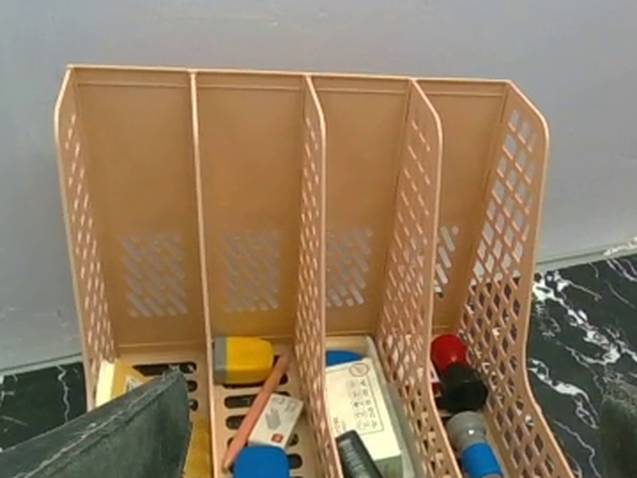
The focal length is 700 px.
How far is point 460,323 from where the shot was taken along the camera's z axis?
65.2 cm

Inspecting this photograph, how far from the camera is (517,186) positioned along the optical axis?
20.96 inches

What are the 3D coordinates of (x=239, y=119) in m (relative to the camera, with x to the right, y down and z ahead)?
(-0.056, -0.087, 0.531)

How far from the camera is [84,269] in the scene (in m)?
0.491

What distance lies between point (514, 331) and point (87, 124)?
14.09 inches

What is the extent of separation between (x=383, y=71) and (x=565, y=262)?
0.350 metres

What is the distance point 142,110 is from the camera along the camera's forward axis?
517mm

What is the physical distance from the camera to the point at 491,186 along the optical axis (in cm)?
57.8

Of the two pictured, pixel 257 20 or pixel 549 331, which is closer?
pixel 257 20

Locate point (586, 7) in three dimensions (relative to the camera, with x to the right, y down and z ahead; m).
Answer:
(0.264, -0.227, 0.679)

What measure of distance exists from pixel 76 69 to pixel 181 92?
0.068 metres

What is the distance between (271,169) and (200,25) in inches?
4.87

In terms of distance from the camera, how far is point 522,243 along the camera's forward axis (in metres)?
0.524

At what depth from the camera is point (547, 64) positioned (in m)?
0.699

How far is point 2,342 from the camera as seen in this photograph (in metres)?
0.643

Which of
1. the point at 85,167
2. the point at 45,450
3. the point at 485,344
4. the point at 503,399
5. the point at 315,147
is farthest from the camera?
the point at 485,344

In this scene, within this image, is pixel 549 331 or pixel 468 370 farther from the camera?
pixel 549 331

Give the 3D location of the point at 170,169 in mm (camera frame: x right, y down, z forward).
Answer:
(-110, -51, 547)

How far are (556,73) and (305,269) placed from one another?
1.163 feet

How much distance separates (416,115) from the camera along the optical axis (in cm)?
52.1

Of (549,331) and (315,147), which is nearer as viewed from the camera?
(315,147)

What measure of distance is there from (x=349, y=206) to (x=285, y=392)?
0.174 metres

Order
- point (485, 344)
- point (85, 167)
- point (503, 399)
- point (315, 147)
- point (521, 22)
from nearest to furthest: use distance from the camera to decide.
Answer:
point (315, 147) < point (85, 167) < point (503, 399) < point (485, 344) < point (521, 22)
